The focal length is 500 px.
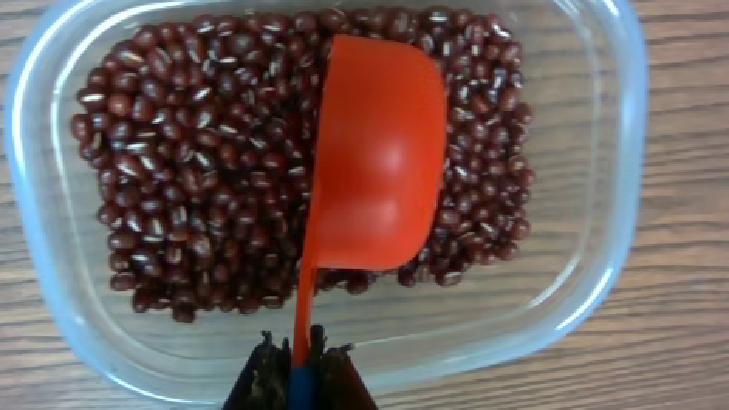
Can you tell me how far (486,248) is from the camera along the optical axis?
7.05 inches

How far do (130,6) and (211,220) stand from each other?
7.8 cm

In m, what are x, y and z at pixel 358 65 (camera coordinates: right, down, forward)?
(-0.002, -0.034, 0.123)

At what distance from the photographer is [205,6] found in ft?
0.544

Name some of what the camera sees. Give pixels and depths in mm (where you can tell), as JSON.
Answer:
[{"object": "orange scoop", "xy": [376, 146], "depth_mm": 118}, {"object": "clear tub", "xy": [56, 61]}]

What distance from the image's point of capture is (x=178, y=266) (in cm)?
15.1

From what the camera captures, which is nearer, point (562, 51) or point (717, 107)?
point (562, 51)

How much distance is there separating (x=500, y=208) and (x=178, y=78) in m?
0.115

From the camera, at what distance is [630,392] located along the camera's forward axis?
272 millimetres

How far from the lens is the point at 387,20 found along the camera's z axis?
6.09 inches

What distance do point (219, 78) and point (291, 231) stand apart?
0.054 metres

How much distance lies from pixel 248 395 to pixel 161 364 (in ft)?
0.524

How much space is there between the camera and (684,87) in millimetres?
226

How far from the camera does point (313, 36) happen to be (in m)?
0.151

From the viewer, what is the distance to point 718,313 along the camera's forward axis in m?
0.268

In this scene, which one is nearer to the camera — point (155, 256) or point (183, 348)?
point (155, 256)

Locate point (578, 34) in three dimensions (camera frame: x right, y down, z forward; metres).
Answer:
(0.083, -0.067, 0.204)

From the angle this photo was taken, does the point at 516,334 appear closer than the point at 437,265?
No
